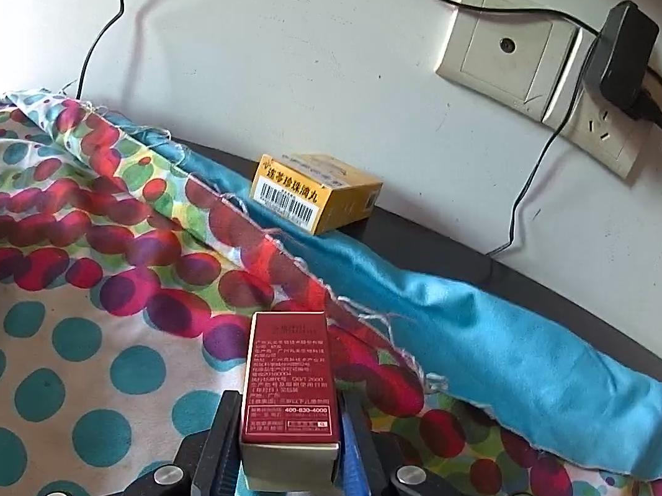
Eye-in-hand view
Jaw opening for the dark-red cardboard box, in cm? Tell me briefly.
My estimate is 2.9 cm.
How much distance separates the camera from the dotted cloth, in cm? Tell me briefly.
I'd estimate 13.4 cm.
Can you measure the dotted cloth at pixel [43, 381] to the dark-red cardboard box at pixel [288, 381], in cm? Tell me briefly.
The distance is about 10.4 cm.
